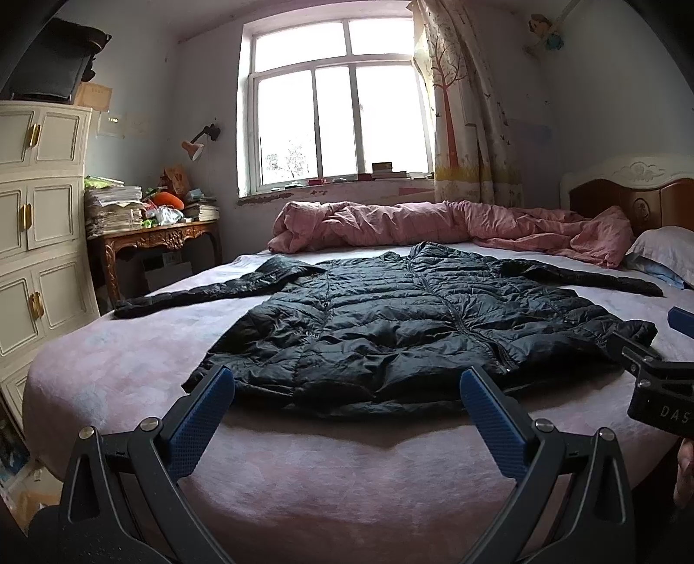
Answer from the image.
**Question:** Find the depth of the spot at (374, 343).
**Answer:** 26 cm.

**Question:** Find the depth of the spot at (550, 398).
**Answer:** 16 cm.

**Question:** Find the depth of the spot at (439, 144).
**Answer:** 127 cm.

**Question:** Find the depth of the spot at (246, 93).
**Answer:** 146 cm.

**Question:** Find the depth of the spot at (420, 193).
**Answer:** 145 cm.

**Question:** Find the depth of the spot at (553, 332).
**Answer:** 21 cm.

